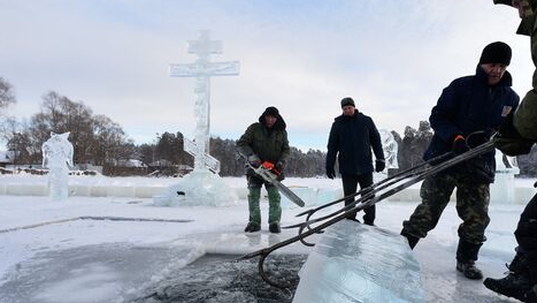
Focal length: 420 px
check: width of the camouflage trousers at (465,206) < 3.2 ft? Yes.
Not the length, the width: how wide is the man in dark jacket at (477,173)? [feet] 1.6 ft.
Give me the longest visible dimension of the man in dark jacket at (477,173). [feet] 5.3 ft.
